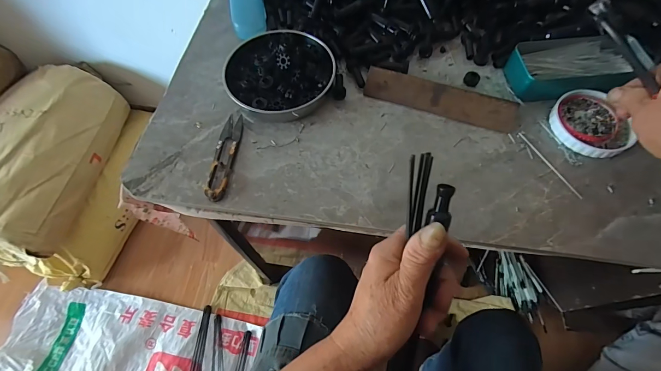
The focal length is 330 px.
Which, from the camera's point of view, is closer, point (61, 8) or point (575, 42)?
point (575, 42)

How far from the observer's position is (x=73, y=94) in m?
1.046

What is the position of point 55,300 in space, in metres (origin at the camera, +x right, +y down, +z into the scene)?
(-0.877, 0.367, 1.060)

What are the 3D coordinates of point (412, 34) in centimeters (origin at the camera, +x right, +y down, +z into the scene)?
(11.4, -21.1, 46.2)

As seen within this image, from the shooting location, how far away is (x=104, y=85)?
1.111 metres

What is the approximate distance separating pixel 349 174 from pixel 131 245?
1083mm

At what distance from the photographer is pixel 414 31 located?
469 millimetres

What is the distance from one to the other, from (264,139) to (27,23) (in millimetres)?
1256

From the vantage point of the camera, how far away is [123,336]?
1.023 m

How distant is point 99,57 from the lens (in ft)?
3.820

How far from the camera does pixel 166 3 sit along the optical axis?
1292 millimetres

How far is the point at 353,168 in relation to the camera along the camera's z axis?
0.382 metres

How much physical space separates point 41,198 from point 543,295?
4.739 feet

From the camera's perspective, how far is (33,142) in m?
0.954

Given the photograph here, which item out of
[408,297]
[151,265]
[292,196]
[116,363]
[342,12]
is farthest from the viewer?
[151,265]

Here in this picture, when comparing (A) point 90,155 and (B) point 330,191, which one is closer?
(B) point 330,191

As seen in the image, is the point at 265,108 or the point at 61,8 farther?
the point at 61,8

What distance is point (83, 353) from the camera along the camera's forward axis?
1.011m

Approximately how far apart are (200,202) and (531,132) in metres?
0.395

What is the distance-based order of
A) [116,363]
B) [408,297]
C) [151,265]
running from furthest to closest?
[151,265], [116,363], [408,297]

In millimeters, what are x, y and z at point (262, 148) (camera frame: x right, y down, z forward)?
(-82, -45, 400)

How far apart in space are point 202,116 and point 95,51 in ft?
3.485

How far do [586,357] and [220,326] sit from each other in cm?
106.8
